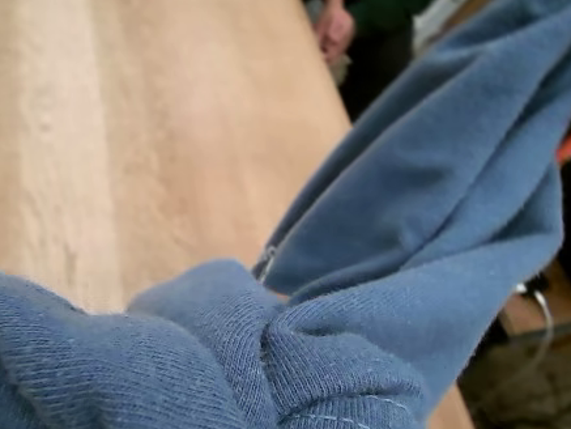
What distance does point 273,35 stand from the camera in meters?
0.713

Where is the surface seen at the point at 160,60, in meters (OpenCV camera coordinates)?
(-0.152, -0.185, 0.560)

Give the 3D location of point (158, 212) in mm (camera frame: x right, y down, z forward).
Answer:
(-122, -2, 435)

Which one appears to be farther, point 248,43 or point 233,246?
point 248,43

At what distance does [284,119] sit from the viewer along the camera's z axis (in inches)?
23.98

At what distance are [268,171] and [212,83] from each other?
0.143 metres

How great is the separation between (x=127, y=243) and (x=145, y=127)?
14.8 centimetres

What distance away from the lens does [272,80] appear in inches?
25.45

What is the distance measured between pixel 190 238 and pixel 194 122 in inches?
6.26

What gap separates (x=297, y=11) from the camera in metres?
0.784

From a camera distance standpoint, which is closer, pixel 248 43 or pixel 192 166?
pixel 192 166

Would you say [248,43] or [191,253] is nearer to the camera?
[191,253]

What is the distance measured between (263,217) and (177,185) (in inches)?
3.86

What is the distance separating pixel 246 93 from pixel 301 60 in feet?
0.493

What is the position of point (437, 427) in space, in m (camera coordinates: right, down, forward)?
(0.146, 0.205, 0.434)

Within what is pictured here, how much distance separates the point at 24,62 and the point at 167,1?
242 mm

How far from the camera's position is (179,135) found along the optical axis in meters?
0.504

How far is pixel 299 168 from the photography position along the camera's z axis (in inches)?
22.36

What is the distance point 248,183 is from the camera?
51.2 cm

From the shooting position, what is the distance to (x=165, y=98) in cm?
52.8

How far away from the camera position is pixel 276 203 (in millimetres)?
515
